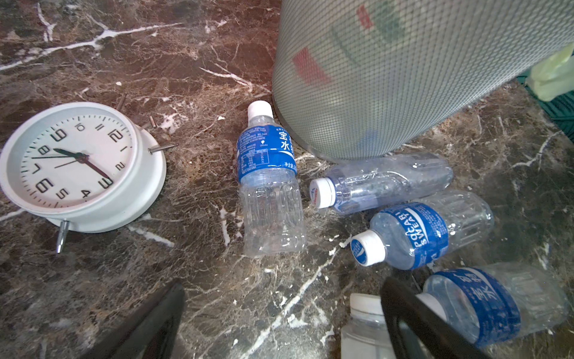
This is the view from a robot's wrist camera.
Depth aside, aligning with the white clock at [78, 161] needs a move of 18.2 centimeters left and 1.4 centimeters up.
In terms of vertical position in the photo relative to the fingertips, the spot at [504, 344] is further down.
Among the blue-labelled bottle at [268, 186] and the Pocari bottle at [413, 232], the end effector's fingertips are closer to the blue-labelled bottle.
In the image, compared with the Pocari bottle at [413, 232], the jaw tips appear lower.
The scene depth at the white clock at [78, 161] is 18.2 centimeters.
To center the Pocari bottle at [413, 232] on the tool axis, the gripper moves 13.5 centimeters right and 5.3 centimeters down.
